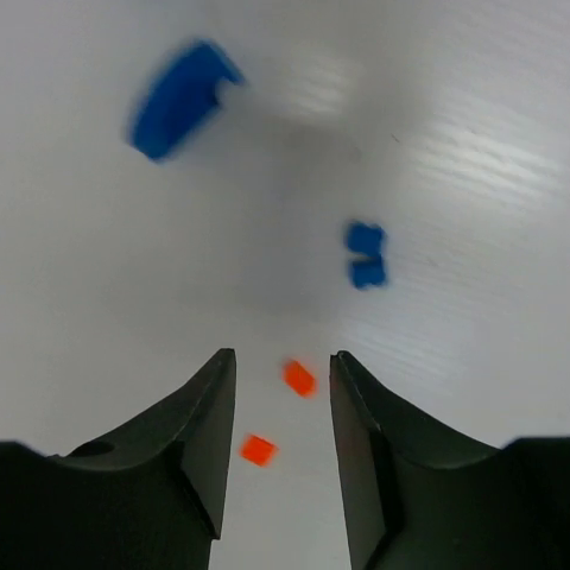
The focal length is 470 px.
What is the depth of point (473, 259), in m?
0.201
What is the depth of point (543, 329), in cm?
20.9
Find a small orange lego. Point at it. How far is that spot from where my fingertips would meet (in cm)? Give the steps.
Where the fingertips would meet: pixel (281, 358), depth: about 14.9 cm
Small orange lego: pixel (259, 450), depth: about 26.3 cm
Ahead = object depth - fingertip depth = 26.3 - 14.9 = 11.4 cm
Right of the fingertips: about -1.5 cm
Down from the fingertips: about 6.8 cm
Straight-line distance = sqrt(ahead^2 + right^2 + down^2) = sqrt(11.4^2 + (-1.5)^2 + 6.8^2) = 13.4 cm
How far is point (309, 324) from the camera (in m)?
0.225
